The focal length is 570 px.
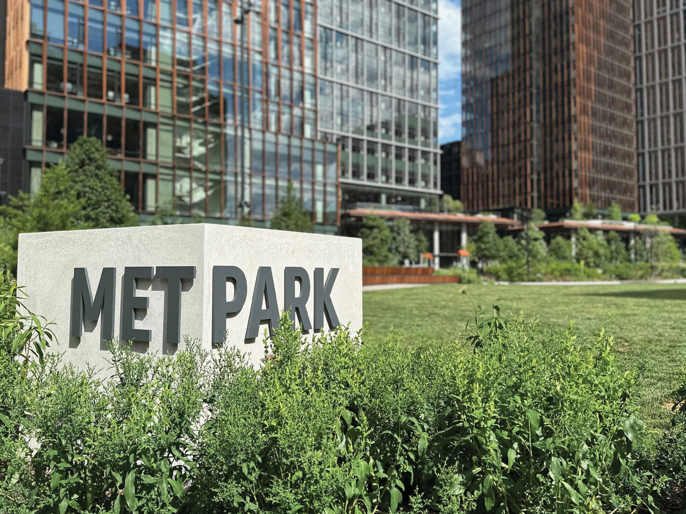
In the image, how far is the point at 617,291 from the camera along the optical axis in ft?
86.1

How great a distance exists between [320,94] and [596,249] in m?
41.2

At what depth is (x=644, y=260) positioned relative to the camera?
248 ft

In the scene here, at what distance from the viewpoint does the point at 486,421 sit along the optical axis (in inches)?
127

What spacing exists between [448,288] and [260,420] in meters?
27.3

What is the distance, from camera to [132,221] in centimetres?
3153

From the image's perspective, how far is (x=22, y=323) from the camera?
18.8 feet

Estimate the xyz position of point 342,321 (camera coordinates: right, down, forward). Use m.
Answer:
(0.00, 0.74, 6.55)

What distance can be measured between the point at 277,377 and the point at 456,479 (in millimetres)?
1241

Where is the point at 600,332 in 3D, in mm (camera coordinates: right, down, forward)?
(2022, 594, 4421)

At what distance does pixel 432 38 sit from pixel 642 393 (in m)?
75.7

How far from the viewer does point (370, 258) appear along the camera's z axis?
56.9 metres

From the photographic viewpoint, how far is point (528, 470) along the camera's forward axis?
10.5 feet

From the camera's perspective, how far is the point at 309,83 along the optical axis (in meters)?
55.2

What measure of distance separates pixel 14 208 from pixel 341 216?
36.5 m

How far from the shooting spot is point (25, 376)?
4.87 meters

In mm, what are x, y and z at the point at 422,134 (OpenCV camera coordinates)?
(10370, -16036, 74065)

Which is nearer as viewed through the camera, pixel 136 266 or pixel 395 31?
pixel 136 266

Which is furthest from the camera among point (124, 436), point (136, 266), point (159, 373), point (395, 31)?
point (395, 31)

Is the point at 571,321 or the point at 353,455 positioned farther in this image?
the point at 571,321

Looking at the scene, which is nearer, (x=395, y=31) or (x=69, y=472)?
(x=69, y=472)

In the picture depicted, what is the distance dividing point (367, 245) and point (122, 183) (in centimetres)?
2521

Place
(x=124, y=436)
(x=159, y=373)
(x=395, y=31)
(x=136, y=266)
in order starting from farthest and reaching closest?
(x=395, y=31) > (x=136, y=266) > (x=159, y=373) > (x=124, y=436)
